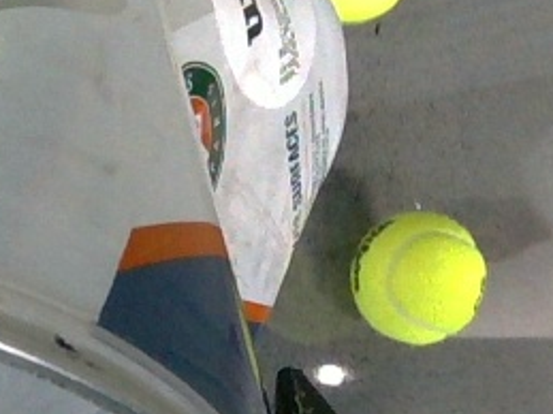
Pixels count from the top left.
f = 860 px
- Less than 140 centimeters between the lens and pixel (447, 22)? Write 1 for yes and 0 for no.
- 1
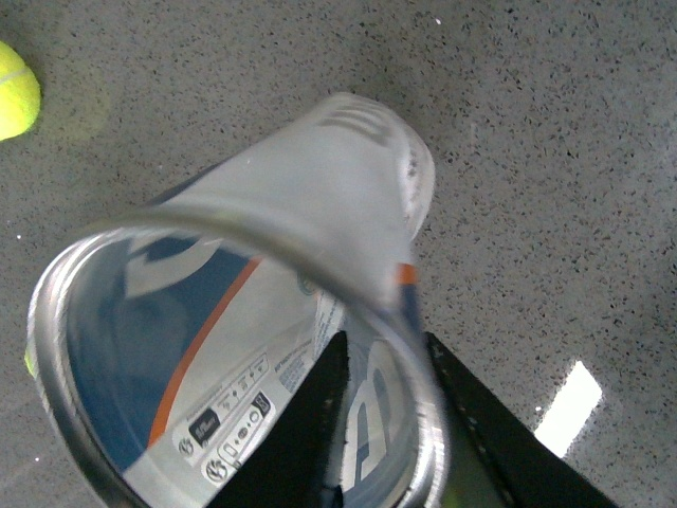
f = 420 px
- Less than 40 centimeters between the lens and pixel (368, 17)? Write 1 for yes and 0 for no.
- 1
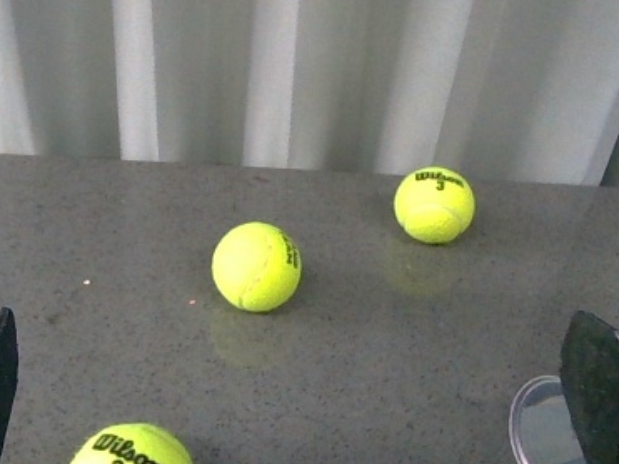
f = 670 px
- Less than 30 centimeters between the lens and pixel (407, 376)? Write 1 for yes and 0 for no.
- 0
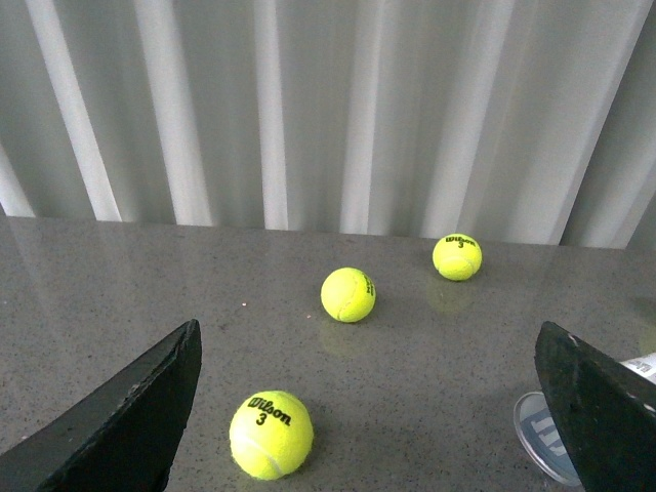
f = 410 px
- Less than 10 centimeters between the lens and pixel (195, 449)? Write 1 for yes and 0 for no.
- 0
